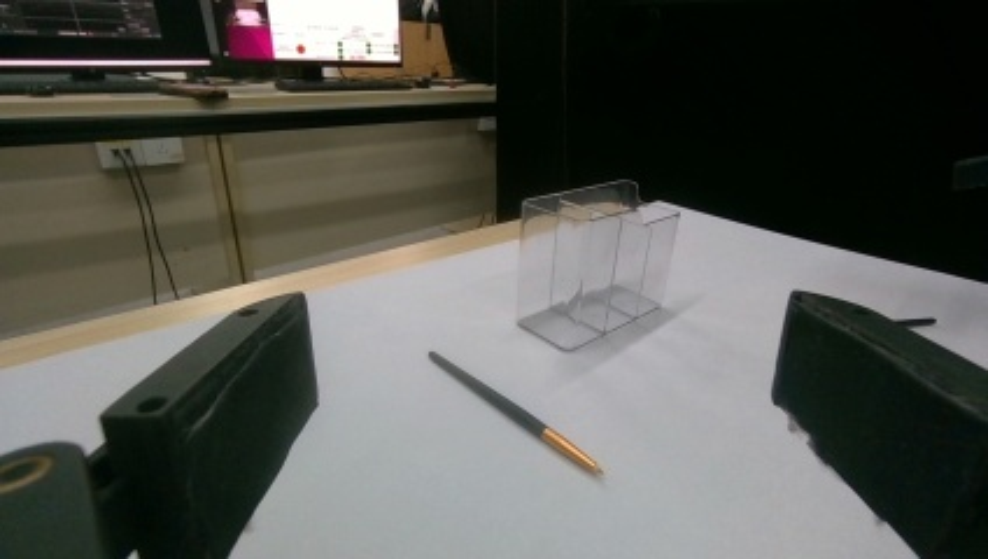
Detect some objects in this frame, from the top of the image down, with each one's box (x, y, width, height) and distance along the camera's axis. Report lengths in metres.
1. computer monitor: [212, 0, 191, 82]; 1.703 m
2. computer monitor: [0, 0, 210, 79]; 1.356 m
3. white power outlet: [96, 137, 88, 33]; 1.215 m
4. clear acrylic organizer: [517, 179, 163, 170]; 0.349 m

